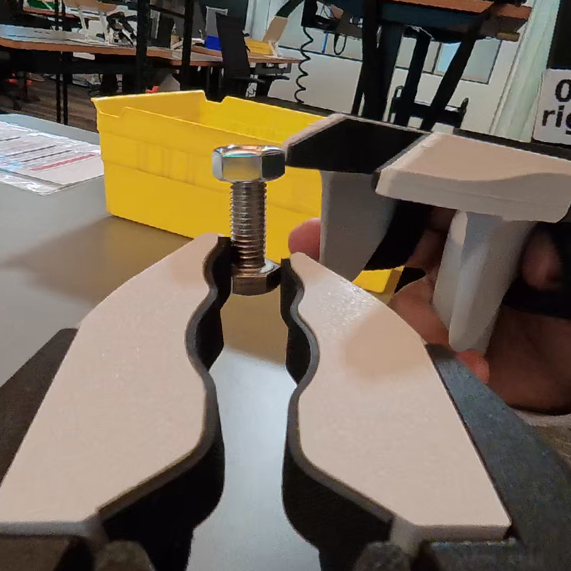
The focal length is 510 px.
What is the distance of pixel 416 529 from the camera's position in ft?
0.21

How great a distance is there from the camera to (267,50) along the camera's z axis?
14.115 ft

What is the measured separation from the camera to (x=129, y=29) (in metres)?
2.94

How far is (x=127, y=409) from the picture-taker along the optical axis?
3.08 inches

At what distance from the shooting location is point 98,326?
0.10m

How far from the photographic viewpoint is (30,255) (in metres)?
0.38

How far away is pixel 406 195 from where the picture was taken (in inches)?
4.62

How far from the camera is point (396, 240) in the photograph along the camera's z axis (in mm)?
197

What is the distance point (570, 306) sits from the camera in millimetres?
165
